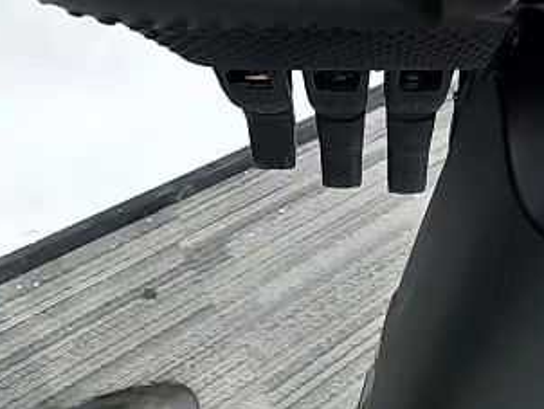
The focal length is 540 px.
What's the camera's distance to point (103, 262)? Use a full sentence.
Point (103, 262) has a depth from the camera of 63.9 cm.
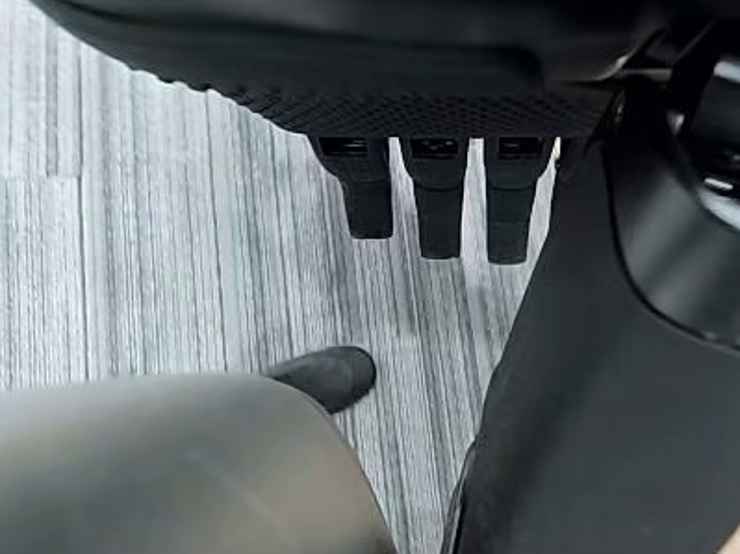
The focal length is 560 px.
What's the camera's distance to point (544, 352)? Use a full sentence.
Point (544, 352) has a depth from the camera of 7.6 cm.
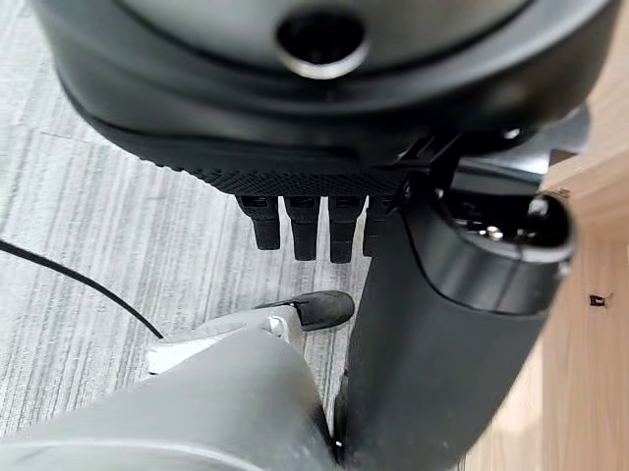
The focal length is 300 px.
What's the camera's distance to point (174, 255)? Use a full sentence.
Point (174, 255) has a depth from the camera of 54.0 cm.
